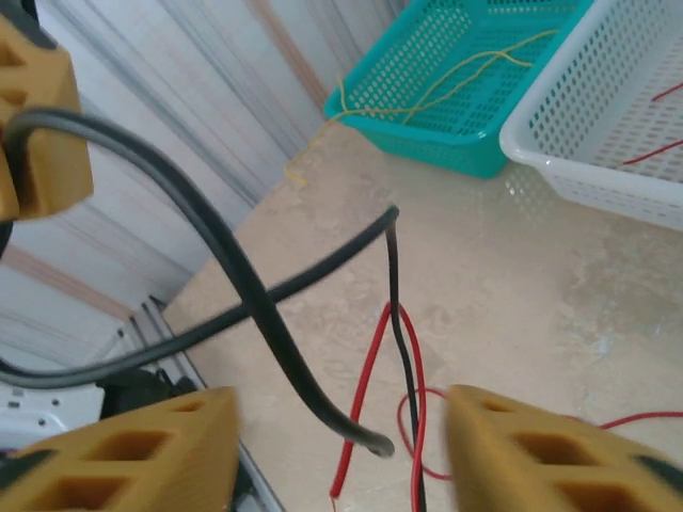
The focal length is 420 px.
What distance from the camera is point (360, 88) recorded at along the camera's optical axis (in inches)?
23.42

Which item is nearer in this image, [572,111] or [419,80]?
[572,111]

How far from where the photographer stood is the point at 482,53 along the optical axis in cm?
61.7

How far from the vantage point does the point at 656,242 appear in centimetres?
37.6

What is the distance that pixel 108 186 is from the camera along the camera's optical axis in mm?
630

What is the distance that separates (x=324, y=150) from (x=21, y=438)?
0.543 m

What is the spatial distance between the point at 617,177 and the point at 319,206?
1.319 ft

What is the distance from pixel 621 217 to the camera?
1.323 feet

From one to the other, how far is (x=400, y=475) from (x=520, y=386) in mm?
134

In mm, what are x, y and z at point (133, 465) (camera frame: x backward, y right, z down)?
(-61, -30, 31)

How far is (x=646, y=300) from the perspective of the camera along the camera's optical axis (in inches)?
14.02

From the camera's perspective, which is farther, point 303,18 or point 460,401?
point 303,18

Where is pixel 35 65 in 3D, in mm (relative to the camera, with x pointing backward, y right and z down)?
(-86, -63, -39)

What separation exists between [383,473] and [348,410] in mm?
72

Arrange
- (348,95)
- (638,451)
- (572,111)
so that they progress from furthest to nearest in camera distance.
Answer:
(348,95) → (572,111) → (638,451)

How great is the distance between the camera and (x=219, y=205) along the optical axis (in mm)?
753

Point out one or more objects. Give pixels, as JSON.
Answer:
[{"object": "black cable", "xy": [245, 288]}, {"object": "red cable", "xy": [417, 363]}]

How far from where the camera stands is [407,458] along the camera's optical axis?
38.4 centimetres
